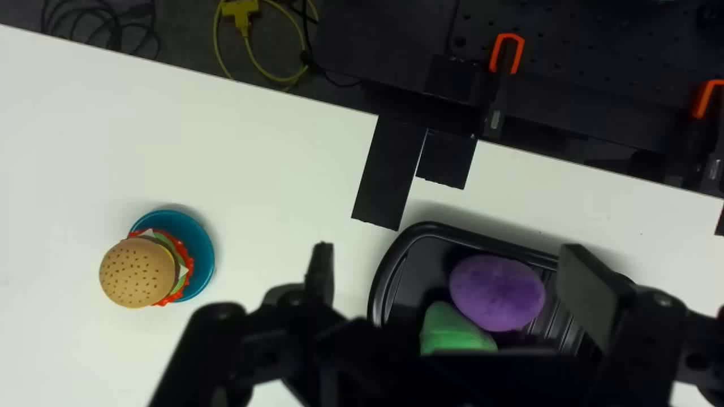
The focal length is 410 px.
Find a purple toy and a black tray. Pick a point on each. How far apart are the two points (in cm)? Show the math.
Purple toy: at (496, 286), depth ≈ 36.2 cm
Black tray: at (431, 245), depth ≈ 41.9 cm
Gap in the image plane ≈ 5.6 cm
Depth gap = 41.9 - 36.2 = 5.7 cm
Total distance = √(gap in the image plane² + depth gap²) = √(5.6² + 5.7²) = 8.0 cm
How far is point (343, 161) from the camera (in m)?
0.428
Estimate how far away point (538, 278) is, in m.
0.373
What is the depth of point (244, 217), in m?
0.443
